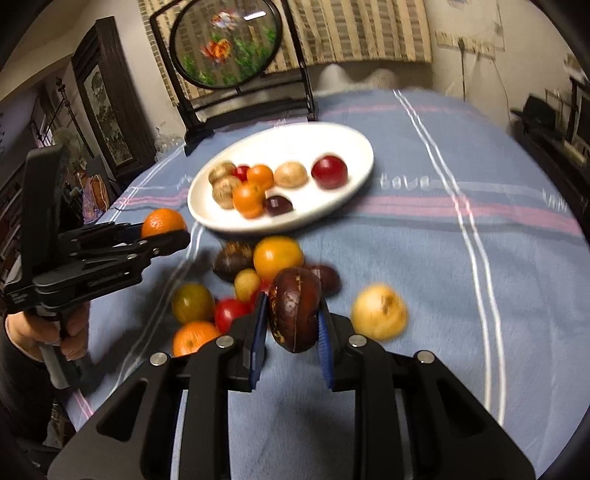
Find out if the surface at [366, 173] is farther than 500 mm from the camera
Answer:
nope
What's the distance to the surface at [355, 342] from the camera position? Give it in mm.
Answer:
about 74 mm
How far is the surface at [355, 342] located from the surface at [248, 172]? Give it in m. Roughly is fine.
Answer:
about 0.25 m
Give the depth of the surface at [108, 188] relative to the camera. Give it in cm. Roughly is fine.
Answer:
about 147 cm
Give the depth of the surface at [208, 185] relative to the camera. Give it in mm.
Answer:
about 324 mm
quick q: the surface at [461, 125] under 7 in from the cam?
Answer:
nope
